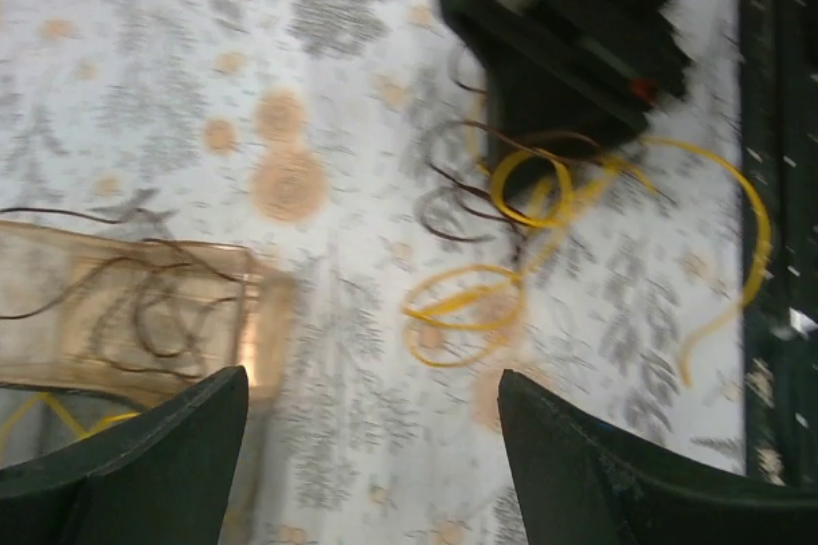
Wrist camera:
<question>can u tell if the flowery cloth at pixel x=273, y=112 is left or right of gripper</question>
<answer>Left</answer>
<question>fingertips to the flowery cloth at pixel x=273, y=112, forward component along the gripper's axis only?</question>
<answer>20.9 centimetres</answer>
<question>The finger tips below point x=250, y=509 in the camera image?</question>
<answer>No</answer>
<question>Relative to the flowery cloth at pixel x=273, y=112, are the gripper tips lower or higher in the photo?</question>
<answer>Lower</answer>
